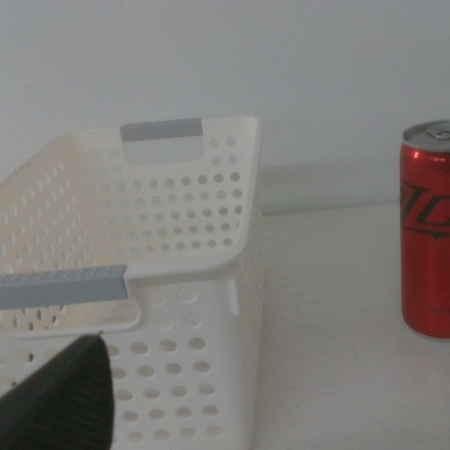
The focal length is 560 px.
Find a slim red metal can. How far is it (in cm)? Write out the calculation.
Pixel: (444, 231)
Edges: (446, 121), (446, 338)
Size in the image = 338 - 121 = 217 px
Real size ≈ 14.9 cm
Depth = focal length * real size / size in the image = 560 * 14.9 / 217 = 38.5 cm
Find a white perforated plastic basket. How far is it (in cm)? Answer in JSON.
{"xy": [185, 238], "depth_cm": 53.5}
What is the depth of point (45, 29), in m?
0.549
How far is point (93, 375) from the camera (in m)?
0.104
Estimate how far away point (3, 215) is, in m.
0.387
